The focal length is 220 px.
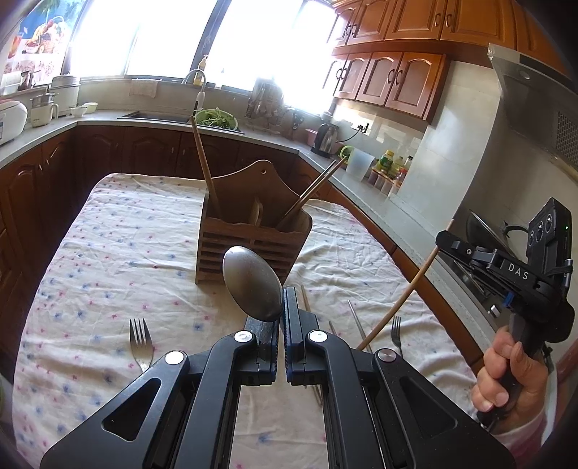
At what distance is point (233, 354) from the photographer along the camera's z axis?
68mm

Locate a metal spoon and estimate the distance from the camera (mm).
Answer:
[252, 283], 80 mm

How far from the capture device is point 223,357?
66 mm

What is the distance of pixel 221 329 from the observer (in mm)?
268

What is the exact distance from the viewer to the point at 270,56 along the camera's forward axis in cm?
145.6

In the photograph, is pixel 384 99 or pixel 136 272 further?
pixel 384 99

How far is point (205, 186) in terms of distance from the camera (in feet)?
1.823

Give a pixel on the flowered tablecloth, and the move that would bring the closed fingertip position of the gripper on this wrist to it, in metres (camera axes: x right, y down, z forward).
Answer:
(119, 245), offset (-0.270, -0.020, 0.181)

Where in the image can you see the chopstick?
(400, 298)

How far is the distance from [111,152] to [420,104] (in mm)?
1662

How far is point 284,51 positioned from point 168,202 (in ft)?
6.095

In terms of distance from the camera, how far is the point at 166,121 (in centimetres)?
104.1

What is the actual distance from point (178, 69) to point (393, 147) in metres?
1.767

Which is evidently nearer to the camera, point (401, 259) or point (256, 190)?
point (256, 190)

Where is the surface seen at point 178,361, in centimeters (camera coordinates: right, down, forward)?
(-3.4, 4.3, 6.2)

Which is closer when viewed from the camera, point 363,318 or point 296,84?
point 363,318

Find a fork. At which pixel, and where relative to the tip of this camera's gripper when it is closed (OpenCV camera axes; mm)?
(139, 340), offset (-163, 87, 75)

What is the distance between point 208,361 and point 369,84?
1561 mm

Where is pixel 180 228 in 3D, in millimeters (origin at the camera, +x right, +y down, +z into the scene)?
(-191, -17, 408)

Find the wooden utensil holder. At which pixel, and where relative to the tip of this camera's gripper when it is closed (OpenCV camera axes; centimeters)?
(252, 234), offset (-3.3, -3.8, 15.5)

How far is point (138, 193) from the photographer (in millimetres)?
455

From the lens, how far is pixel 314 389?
0.230 meters
